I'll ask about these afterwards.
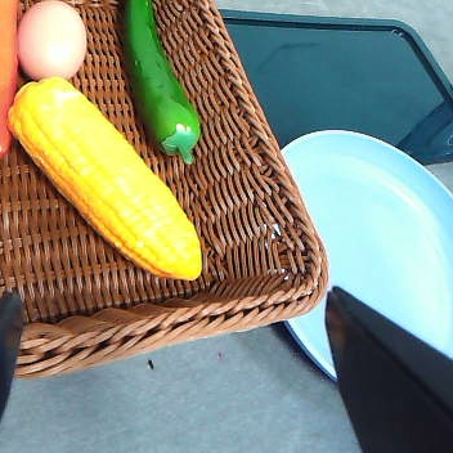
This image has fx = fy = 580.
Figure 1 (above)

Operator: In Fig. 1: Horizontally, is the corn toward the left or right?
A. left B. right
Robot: A
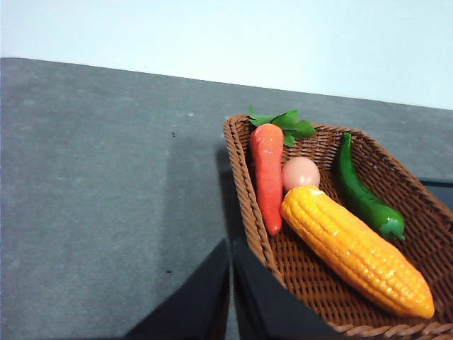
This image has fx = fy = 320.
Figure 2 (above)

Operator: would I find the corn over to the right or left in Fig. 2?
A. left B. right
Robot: B
